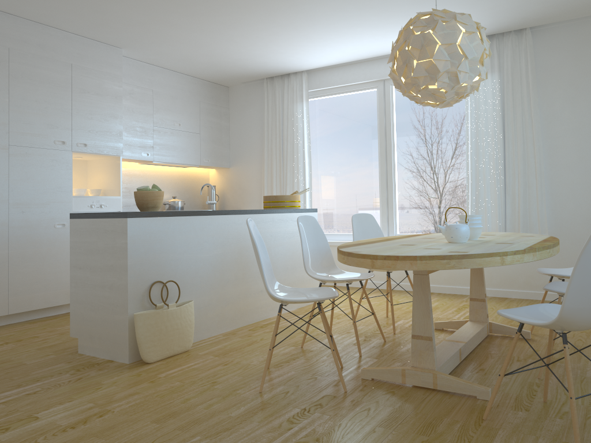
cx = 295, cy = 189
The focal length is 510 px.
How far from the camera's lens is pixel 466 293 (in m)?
5.42

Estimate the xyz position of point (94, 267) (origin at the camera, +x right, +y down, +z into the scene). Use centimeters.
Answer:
(-134, 52, 339)

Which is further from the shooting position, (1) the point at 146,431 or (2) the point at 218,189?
(2) the point at 218,189

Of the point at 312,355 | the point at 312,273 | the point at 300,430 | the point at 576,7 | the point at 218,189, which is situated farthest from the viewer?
the point at 218,189

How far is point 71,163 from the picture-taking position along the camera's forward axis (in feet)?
16.2

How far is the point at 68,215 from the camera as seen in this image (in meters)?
4.86

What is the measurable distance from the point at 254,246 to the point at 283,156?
395 centimetres

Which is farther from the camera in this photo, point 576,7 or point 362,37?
point 362,37

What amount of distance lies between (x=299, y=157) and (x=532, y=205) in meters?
2.77

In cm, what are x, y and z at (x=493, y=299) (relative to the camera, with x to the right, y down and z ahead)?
(199, 111, 512)

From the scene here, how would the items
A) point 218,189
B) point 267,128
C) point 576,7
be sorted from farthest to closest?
point 218,189 → point 267,128 → point 576,7

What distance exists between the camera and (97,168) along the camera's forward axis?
18.4 feet

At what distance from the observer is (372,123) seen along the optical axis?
20.2 feet

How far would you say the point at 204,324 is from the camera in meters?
3.78

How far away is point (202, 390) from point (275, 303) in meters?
1.89

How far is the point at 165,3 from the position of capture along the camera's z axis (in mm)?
4302

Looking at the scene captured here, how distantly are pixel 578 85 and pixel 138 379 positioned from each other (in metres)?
4.63

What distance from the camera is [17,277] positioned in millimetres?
4424

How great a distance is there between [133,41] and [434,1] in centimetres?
298

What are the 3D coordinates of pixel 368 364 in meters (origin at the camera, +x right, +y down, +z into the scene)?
(0.44, 1.06, 3.07)

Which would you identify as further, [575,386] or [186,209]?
[186,209]

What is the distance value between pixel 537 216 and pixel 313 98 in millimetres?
3030

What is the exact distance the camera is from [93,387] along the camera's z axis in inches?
109
